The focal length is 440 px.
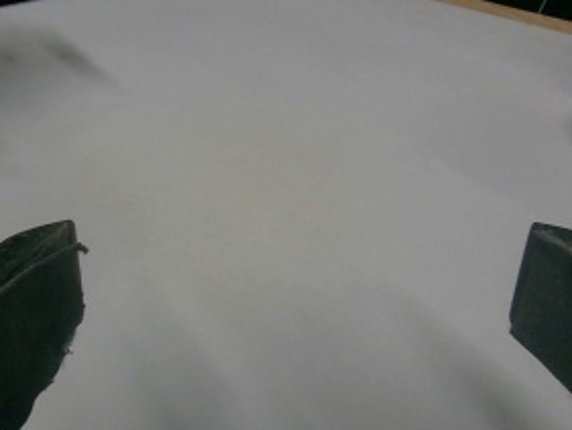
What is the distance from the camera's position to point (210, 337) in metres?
0.168

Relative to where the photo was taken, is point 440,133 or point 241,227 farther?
point 440,133

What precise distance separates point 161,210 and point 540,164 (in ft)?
0.677

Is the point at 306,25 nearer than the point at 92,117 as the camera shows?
No

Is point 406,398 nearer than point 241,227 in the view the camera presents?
Yes

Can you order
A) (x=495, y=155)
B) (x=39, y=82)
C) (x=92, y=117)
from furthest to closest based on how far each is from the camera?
(x=39, y=82) → (x=92, y=117) → (x=495, y=155)

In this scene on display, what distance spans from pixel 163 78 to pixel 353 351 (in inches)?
9.95

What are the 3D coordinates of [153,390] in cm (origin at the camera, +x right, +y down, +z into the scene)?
(-4.6, 6.1, 15.1)

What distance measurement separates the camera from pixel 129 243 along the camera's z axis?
0.202 metres

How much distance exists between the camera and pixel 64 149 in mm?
258

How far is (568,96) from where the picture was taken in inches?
12.17

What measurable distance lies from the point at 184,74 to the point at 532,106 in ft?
0.795

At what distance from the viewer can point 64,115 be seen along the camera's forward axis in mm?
287

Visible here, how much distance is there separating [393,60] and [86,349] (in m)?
0.303

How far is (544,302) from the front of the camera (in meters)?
0.084

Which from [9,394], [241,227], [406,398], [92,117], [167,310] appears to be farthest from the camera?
[92,117]

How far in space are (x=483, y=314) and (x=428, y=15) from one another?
1.116 ft

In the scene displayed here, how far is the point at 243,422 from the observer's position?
0.474 ft

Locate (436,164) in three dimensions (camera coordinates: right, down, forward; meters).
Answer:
(0.082, -0.028, 0.251)

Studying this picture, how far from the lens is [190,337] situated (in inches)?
6.59

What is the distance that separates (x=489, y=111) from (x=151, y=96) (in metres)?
0.227

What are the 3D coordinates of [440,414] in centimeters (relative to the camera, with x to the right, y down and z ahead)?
(5.0, 6.6, 14.9)

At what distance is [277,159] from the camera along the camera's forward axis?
0.829 feet
